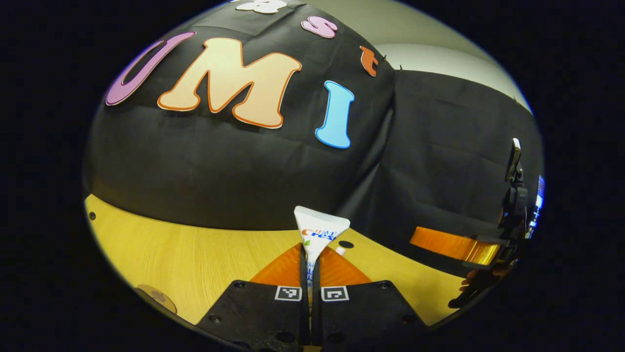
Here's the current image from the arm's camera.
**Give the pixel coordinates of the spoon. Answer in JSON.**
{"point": null}

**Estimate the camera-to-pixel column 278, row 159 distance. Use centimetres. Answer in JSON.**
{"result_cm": 43.3}

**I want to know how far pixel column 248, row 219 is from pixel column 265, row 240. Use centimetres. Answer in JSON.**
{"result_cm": 8.8}

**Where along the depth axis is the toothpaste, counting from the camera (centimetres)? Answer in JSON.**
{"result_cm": 12.4}

